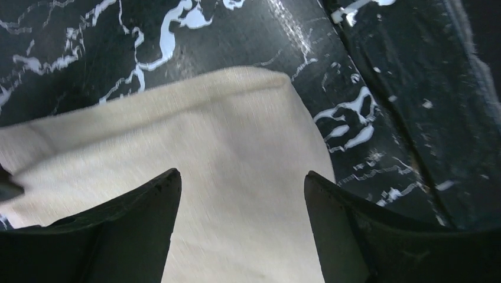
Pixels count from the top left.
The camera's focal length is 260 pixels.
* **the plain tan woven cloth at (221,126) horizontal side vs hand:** left
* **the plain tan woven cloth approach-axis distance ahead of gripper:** 6.0 cm
